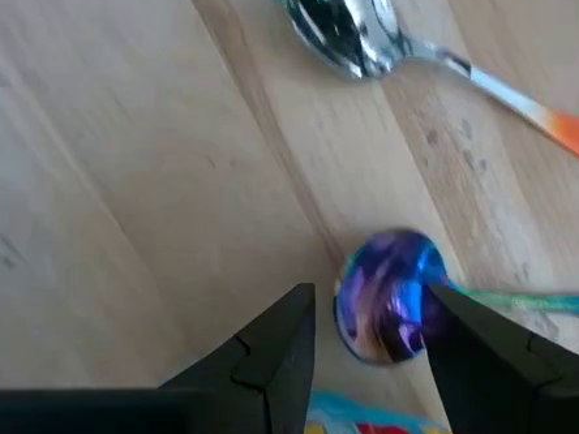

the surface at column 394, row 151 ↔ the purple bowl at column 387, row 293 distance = 0.054 metres
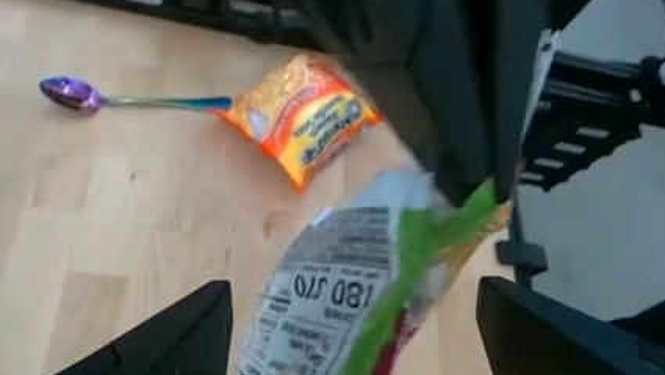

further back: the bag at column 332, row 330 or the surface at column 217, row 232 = the surface at column 217, row 232
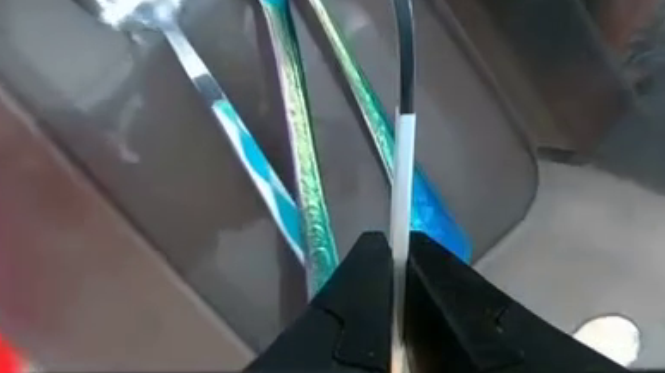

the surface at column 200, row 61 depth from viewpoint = 0.160 metres
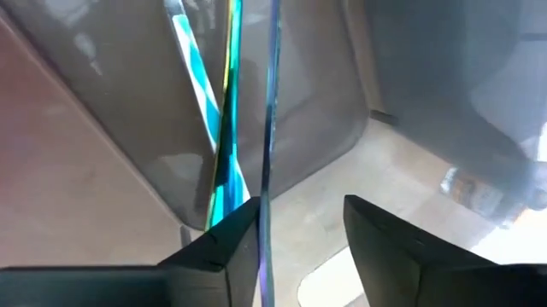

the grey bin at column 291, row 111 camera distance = 0.143 metres
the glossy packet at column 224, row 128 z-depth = 0.125 metres
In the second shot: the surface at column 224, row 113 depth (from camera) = 0.474 metres
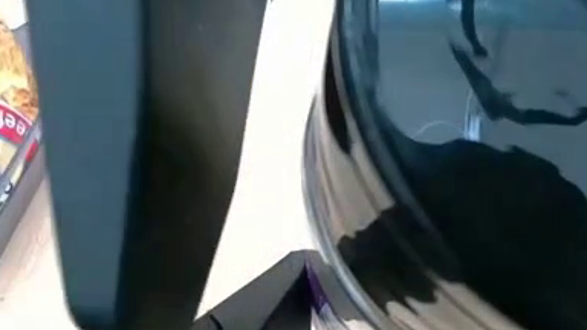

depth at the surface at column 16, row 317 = 0.291 metres
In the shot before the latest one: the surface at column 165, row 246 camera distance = 0.142 metres
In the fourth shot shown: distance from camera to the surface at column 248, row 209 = 0.091 metres
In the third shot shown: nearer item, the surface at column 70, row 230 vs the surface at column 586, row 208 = the surface at column 70, row 230
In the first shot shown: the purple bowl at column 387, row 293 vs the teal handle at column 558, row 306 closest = the purple bowl
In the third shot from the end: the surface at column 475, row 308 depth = 0.073 metres
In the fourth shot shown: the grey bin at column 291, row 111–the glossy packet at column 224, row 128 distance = 0.037 metres
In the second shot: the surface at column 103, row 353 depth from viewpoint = 0.069 metres
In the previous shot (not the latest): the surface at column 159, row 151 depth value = 0.120 metres
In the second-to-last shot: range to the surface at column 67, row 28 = 0.093 metres
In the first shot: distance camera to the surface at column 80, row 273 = 0.104 metres
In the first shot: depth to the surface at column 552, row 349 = 0.064 metres
